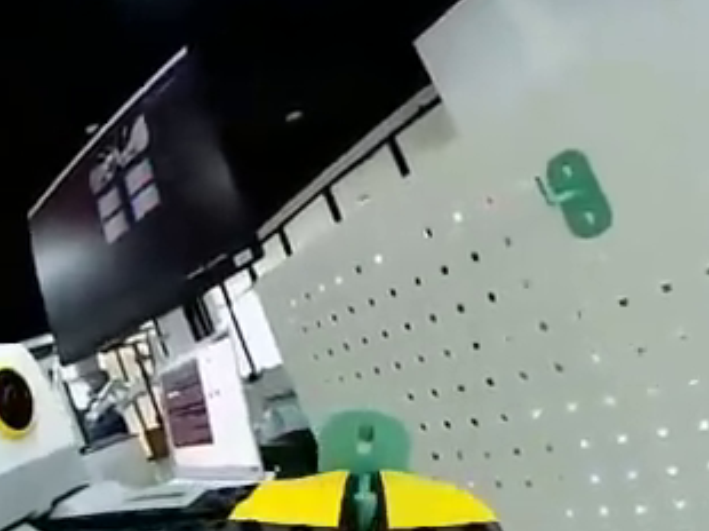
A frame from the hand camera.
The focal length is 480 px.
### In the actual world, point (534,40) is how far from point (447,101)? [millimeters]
~710 millimeters

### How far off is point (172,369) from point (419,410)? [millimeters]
~687 millimeters

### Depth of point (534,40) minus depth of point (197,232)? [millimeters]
~1784 millimeters

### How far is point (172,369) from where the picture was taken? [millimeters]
~894 millimeters

